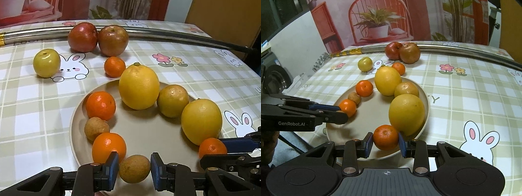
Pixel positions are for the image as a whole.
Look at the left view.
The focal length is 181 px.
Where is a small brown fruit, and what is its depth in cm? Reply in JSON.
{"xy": [133, 169], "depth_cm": 12.9}
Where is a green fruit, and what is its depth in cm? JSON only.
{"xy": [46, 63], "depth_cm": 24.2}
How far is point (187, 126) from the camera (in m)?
0.212
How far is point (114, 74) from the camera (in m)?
0.288
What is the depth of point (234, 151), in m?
0.188
